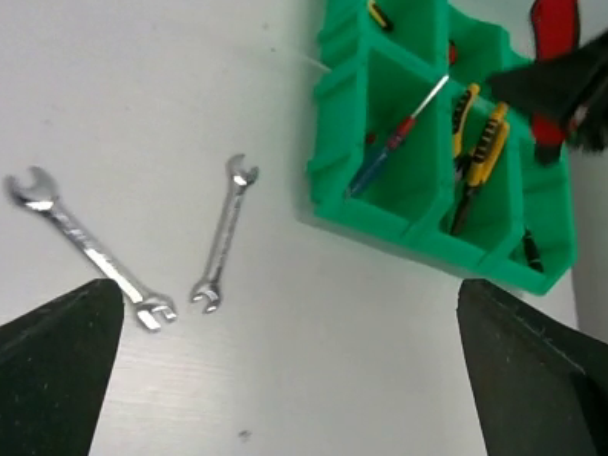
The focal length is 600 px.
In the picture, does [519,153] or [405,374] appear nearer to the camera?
[405,374]

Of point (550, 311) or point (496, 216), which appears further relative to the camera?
point (550, 311)

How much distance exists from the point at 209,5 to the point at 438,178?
0.914 ft

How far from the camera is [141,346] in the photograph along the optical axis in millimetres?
445

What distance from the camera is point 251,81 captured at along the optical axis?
0.576 meters

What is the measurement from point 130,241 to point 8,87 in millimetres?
141

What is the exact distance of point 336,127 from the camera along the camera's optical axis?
1.879 ft

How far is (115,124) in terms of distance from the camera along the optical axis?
0.478 meters

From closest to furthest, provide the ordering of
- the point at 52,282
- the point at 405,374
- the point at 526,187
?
1. the point at 52,282
2. the point at 405,374
3. the point at 526,187

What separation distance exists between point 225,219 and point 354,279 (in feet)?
0.491

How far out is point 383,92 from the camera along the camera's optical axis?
2.080 feet

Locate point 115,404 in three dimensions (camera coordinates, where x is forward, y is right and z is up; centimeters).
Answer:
(42.3, -13.3, -12.5)

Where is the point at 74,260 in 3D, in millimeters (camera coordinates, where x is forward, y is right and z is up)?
(431, -165, -24)

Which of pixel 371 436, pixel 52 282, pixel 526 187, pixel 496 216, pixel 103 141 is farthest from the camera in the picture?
pixel 526 187

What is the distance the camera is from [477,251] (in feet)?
2.143

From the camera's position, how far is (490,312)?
0.125 m

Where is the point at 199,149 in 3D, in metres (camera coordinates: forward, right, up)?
(0.521, -0.090, 0.068)

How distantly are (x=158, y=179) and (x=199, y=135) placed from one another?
6.1cm

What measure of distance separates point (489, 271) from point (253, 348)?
0.317 meters

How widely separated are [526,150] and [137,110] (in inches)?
18.82

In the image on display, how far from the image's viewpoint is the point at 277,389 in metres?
0.507

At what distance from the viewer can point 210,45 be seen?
557mm

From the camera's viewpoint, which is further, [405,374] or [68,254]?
[405,374]
